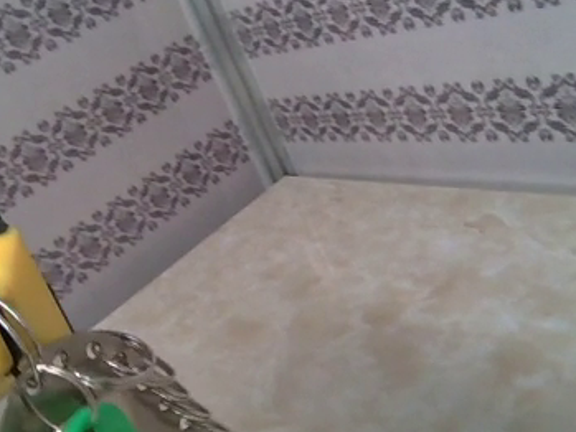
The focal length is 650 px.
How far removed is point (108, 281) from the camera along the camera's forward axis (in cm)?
84.1

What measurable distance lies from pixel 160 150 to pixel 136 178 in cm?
5.3

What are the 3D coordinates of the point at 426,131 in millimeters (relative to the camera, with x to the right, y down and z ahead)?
(157, -97, 760)

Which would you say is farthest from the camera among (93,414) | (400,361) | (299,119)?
(299,119)

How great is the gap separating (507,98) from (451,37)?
0.270 ft

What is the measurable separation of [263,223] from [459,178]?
24.8 cm

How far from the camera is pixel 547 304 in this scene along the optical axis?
514 millimetres

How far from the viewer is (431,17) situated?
0.670 metres

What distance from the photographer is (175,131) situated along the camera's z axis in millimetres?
888

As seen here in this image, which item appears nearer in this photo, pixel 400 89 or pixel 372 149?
pixel 400 89

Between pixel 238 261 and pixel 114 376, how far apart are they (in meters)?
0.637

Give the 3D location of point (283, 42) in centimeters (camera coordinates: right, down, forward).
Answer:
(-0.8, -22.3, 84.1)

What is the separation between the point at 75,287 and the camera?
814 mm

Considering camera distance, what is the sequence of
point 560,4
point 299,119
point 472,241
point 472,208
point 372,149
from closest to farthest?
point 560,4 < point 472,241 < point 472,208 < point 372,149 < point 299,119

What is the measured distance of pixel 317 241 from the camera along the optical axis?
29.25 inches

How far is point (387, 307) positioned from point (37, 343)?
475 mm

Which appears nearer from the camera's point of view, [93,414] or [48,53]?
[93,414]

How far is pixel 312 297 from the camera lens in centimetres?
65.0

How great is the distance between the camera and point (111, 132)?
0.829m

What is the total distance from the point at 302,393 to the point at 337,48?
0.430m

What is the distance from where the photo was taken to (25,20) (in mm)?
746

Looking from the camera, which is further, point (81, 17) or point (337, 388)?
point (81, 17)

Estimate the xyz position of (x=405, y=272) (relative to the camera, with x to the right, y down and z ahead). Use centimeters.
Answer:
(10.9, 5.4, 62.4)
